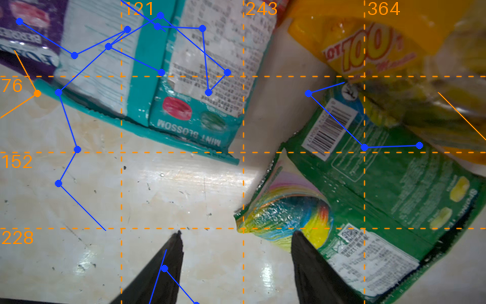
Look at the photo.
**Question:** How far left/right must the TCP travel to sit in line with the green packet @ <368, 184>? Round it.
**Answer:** right by 9 cm

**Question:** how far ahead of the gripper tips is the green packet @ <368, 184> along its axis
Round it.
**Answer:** 3 cm

